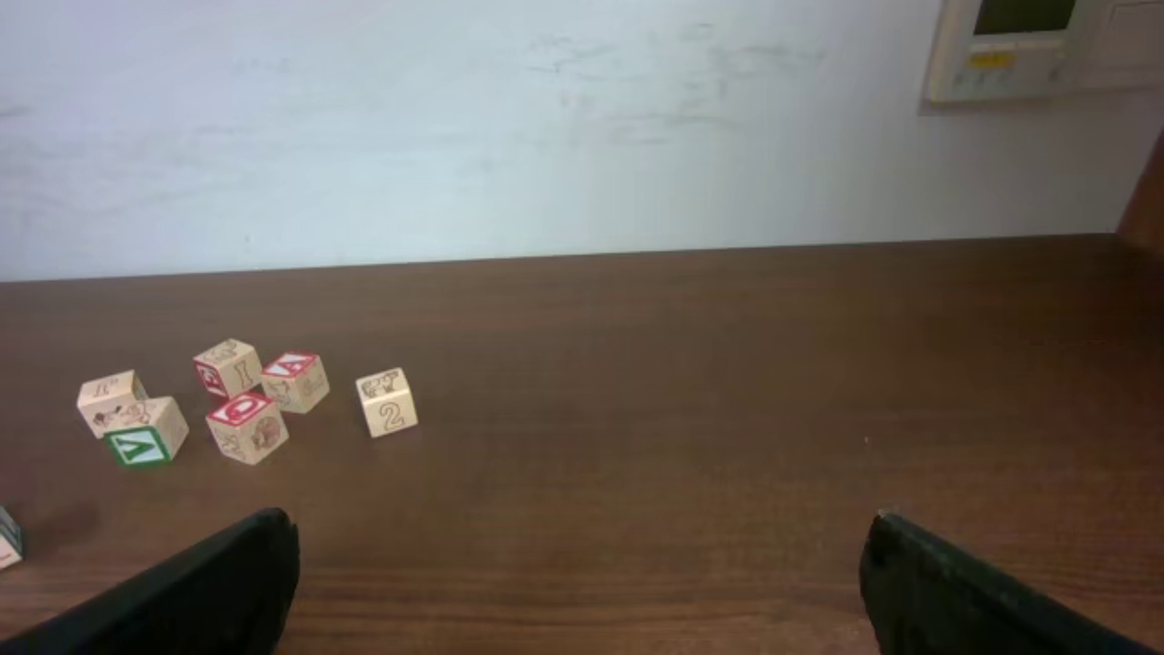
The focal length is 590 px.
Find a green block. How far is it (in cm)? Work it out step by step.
Pixel: (139, 448)
Edge pixels: (113, 450), (163, 444)
Span in pixels = sqrt((163 - 113)^2 + (450 - 444)^2) = 50 px
Real span ≈ 2.9 cm
Distance from the camera = focal length * real span / span in pixels = 590 * 2.9 / 50 = 34.2 cm
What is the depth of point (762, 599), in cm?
27.1
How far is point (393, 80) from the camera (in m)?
0.545
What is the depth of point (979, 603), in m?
0.068
